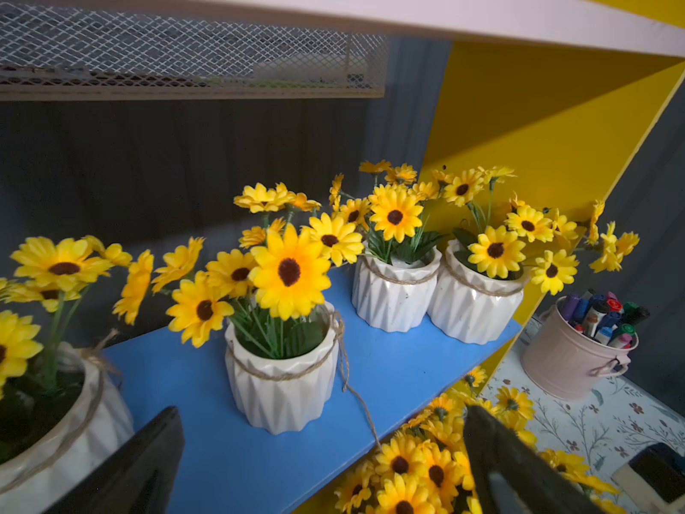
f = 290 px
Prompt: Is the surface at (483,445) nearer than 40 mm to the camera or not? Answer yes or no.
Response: no

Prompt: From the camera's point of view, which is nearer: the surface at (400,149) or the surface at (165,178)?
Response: the surface at (165,178)

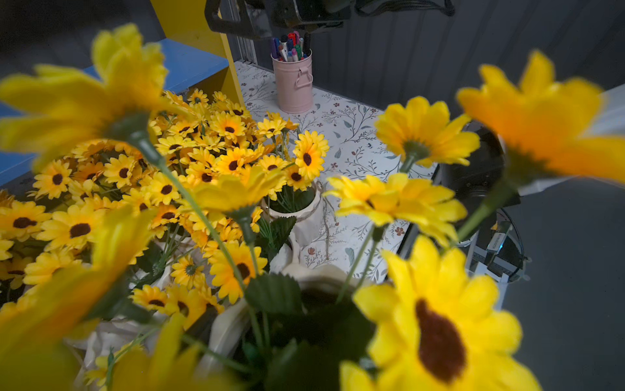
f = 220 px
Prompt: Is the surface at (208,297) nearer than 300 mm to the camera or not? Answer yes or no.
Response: yes

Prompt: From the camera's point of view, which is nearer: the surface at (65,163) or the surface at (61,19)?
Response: the surface at (65,163)

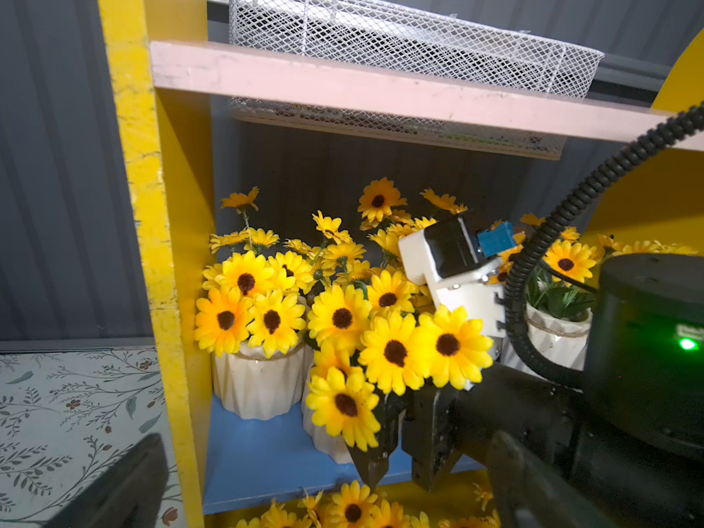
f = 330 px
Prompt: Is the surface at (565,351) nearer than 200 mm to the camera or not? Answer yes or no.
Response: no

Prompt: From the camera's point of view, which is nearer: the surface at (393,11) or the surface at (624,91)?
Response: the surface at (393,11)

